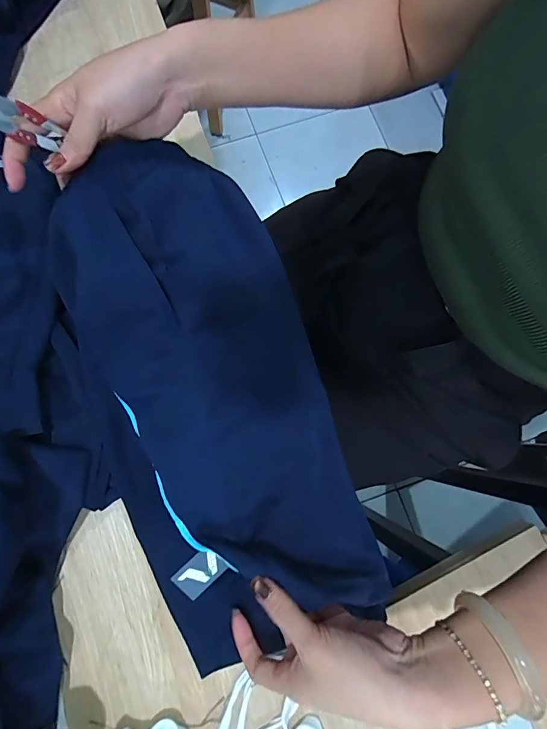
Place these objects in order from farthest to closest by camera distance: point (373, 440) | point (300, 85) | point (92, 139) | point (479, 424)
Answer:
point (373, 440)
point (479, 424)
point (300, 85)
point (92, 139)

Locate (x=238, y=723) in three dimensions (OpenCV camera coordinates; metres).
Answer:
(-0.032, 0.310, 0.349)

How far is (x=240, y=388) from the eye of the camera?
1.170ft

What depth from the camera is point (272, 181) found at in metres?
1.269

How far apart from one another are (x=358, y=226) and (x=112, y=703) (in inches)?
19.13

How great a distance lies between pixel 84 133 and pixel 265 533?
35.1 cm

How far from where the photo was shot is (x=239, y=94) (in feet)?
1.041

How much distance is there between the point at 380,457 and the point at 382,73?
1.229ft

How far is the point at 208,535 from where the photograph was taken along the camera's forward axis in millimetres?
344

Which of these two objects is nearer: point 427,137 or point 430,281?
point 430,281

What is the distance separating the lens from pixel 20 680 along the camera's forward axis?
0.295 metres

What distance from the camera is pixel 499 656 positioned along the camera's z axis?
0.264 metres

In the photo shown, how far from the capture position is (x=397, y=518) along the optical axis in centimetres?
106.0

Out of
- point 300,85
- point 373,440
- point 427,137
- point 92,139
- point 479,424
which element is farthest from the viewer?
point 427,137

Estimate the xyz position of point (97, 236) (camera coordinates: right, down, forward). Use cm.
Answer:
(-13.0, -9.3, 27.7)

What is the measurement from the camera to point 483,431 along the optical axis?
405mm

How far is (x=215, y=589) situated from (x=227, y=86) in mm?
426

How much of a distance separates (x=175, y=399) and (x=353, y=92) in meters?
0.313

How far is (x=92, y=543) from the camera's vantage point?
1.167 feet

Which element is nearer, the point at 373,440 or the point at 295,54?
the point at 295,54

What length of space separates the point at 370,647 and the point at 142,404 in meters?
0.236

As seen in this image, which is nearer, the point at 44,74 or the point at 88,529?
the point at 88,529

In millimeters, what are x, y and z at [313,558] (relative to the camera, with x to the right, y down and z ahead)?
(34, 172, 361)
